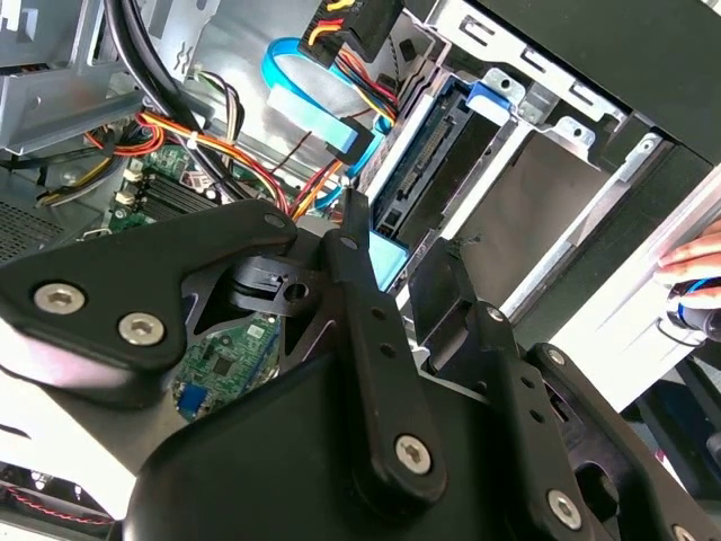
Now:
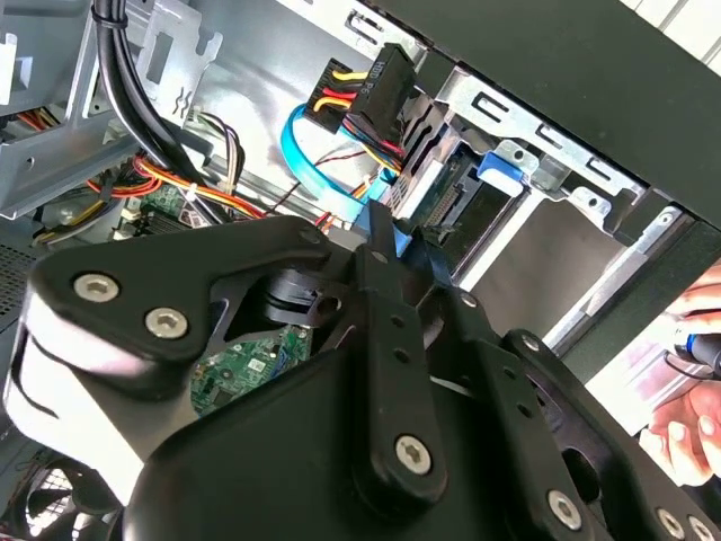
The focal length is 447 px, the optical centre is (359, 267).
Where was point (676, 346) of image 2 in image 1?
[668, 312]
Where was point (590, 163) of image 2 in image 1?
[574, 88]
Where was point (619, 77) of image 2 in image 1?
out of view
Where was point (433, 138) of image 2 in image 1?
[425, 83]
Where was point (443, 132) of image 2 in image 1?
[435, 75]
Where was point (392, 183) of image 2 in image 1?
[387, 133]
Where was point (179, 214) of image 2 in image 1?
[180, 177]
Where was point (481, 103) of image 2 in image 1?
[468, 26]
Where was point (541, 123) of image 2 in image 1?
[525, 47]
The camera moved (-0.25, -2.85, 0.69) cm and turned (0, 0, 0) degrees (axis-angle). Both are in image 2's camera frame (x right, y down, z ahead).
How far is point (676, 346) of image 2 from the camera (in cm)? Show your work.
In image 1: (668, 312)
Lens distortion: small
Corrected for the turn = (668, 312) rotated by (0, 0, 0) degrees = (668, 312)
Parallax in y = 312 - 346 = -34 px
Pixels from centre = 312 - 267 = 45 px
Depth = (focal length * move down - pixels from centre * move ahead) / parallax = (447 * (-2.85) - 45 * 0.69) / (-34) = (-1273.95 - 31.05) / (-34) = -1305 / (-34) = 38.4 cm
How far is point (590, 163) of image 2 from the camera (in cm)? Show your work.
In image 1: (574, 88)
Lens distortion: small
Corrected for the turn = (574, 88) rotated by (0, 0, 0) degrees = (574, 88)
Parallax in y = 88 - 163 = -75 px
Pixels from centre = 88 - 267 = -179 px
Depth = (focal length * move down - pixels from centre * move ahead) / parallax = (447 * (-2.85) - (-179) * 0.69) / (-75) = (-1273.95 - (-123.51)) / (-75) = -1150.44 / (-75) = 15.3 cm
